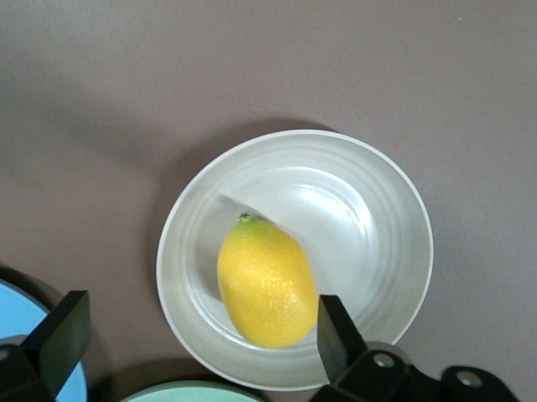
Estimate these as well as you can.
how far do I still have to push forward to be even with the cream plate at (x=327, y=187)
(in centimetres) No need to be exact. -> 12 cm
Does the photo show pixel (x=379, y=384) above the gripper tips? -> no
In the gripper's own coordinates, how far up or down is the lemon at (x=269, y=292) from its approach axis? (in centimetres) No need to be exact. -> down by 2 cm
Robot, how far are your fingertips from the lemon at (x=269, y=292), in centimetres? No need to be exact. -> 8 cm
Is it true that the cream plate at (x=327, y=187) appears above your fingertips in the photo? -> yes
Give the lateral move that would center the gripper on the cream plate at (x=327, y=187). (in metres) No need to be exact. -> right by 0.08 m
